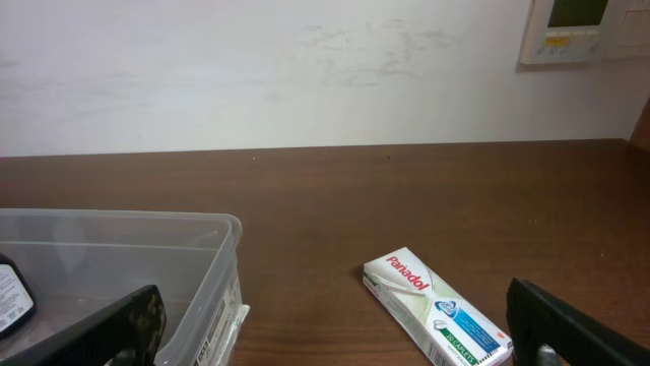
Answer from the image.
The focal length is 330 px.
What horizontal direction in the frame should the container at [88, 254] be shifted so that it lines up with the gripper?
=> right
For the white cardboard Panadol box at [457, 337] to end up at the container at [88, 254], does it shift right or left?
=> left
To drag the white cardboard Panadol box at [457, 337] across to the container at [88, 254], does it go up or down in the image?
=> up
